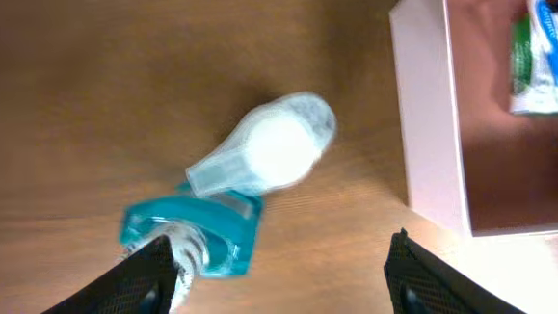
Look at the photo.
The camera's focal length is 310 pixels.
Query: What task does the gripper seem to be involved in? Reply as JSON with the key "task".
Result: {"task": "picking up or moving small items"}
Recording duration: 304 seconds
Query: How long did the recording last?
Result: 304 seconds
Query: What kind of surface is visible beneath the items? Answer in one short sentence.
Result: The items are on a brown surface that looks like a tabletop.
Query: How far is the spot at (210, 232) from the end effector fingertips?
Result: around 0.08 m
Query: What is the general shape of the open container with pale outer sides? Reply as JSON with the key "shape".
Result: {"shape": "rectangular"}
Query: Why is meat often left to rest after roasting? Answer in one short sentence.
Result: Resting helps the meat hold on to its juices when it is cut.
